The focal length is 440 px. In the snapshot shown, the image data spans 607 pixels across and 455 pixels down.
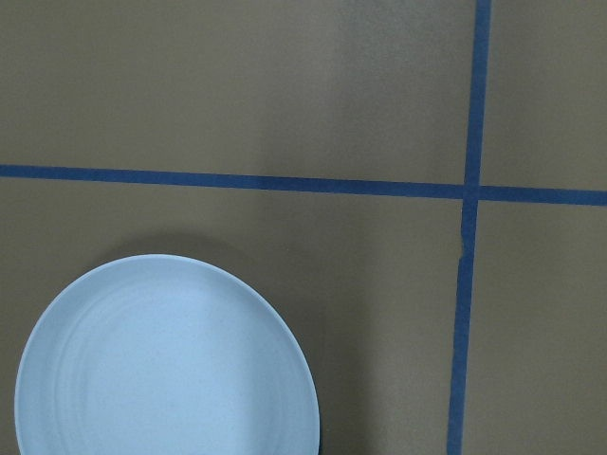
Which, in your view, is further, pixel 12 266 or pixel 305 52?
pixel 12 266

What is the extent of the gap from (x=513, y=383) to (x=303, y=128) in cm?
23.2

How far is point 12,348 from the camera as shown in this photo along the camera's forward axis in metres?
0.360

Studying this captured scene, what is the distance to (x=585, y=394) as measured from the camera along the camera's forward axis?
294mm

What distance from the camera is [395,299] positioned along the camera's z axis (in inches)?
12.36

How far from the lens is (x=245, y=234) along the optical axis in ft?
1.088

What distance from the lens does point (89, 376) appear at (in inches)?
13.48

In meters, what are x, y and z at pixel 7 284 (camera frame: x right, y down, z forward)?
(-0.246, 0.049, 0.361)

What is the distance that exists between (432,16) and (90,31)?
26.6cm

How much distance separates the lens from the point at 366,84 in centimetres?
31.8

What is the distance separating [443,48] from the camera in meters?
0.310

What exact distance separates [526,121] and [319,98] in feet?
0.478

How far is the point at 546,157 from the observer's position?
0.299m

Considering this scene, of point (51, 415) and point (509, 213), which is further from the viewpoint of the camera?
point (51, 415)

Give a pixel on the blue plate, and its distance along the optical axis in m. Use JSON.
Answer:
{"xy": [166, 365], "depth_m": 0.336}

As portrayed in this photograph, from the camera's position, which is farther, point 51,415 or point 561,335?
point 51,415

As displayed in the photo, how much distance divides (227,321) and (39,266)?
6.52 inches

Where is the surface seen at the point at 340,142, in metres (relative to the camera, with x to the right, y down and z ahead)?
(0.026, -0.061, 0.321)
